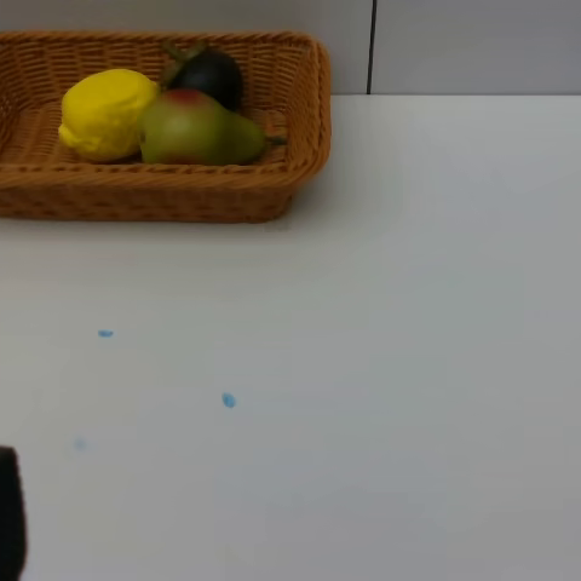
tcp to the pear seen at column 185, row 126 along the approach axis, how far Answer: roughly 16.4 inches
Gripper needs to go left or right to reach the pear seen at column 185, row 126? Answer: left
